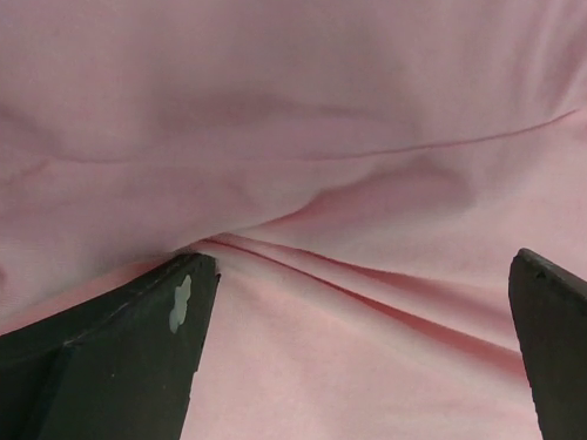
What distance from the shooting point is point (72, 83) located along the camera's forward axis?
0.127 metres

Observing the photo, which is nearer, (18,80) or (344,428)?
(18,80)

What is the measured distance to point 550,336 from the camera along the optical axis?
0.110 m

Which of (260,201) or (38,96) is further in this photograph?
(260,201)

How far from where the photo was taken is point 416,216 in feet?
0.527

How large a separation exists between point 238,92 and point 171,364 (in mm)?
70

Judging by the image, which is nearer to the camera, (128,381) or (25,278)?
(128,381)

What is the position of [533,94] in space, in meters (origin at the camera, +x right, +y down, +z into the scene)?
(0.077, -0.040, 0.153)

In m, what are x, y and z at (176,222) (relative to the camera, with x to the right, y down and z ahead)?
(-0.032, 0.001, 0.147)

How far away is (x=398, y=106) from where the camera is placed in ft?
0.478

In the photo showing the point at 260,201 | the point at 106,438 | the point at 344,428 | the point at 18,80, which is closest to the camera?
the point at 106,438

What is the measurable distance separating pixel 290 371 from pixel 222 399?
0.082 feet

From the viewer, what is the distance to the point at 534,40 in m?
0.144

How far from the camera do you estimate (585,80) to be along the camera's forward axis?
154 millimetres

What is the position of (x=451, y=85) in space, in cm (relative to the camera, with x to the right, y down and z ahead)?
(4.7, -4.0, 14.6)

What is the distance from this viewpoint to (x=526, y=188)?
0.169 metres

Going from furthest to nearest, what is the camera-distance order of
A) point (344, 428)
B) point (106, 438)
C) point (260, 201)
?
point (344, 428)
point (260, 201)
point (106, 438)

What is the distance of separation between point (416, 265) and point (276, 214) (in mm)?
54

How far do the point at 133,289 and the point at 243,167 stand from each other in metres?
0.046

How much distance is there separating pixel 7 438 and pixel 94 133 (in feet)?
0.268

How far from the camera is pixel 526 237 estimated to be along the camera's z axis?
0.588 ft

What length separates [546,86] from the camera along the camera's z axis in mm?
152

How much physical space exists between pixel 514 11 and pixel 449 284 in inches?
3.69
